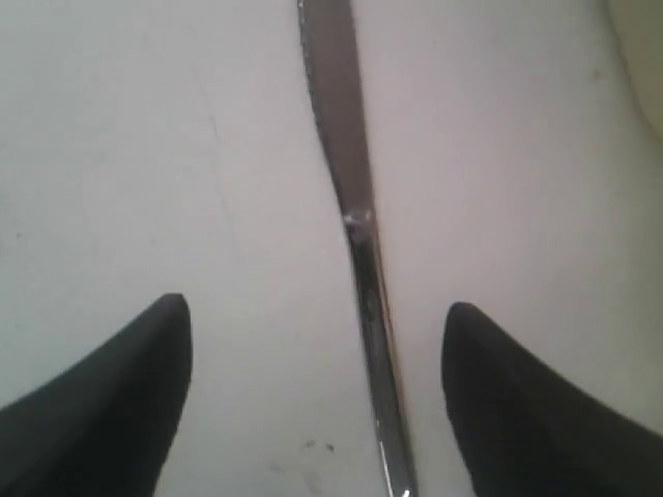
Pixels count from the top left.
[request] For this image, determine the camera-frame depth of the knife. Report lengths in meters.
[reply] Roughly 0.179 meters from the viewpoint.
